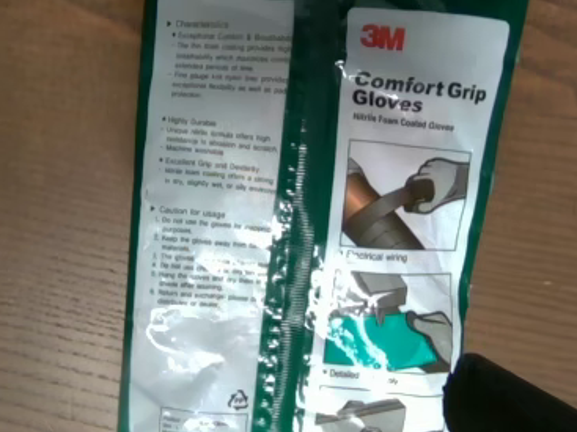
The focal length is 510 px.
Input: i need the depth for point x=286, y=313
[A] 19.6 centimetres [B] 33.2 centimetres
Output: A
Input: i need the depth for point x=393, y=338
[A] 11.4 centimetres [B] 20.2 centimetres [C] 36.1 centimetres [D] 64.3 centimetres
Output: B
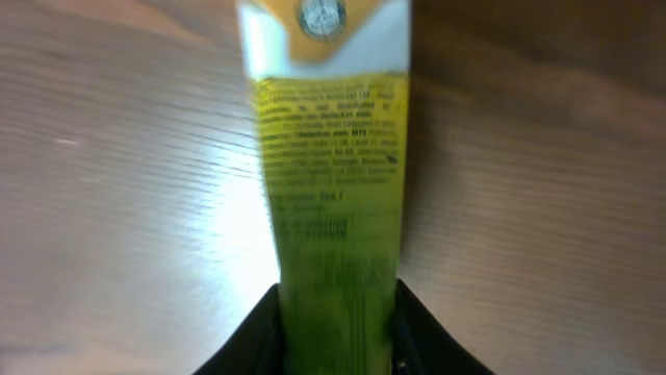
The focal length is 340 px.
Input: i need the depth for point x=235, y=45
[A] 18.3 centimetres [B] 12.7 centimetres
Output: B
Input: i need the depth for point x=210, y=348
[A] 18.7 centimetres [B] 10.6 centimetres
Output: A
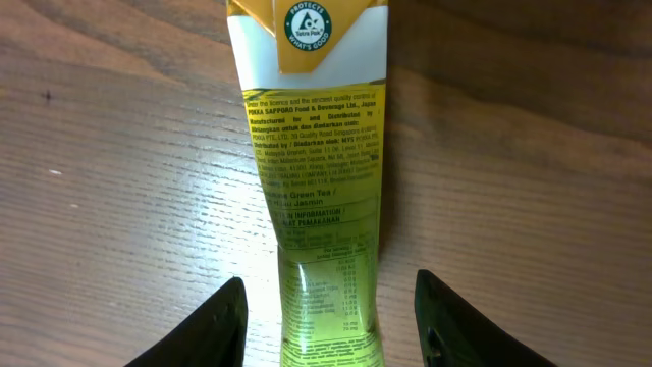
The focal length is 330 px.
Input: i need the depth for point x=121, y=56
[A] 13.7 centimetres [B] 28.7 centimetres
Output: A
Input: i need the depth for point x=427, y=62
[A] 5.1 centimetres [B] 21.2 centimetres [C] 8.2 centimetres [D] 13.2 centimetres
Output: D
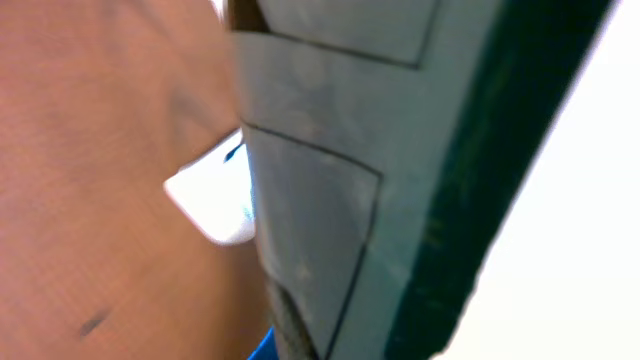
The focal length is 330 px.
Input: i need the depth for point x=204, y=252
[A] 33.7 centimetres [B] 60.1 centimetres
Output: A
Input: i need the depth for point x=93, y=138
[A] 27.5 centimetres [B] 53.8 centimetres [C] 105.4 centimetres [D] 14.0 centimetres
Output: A
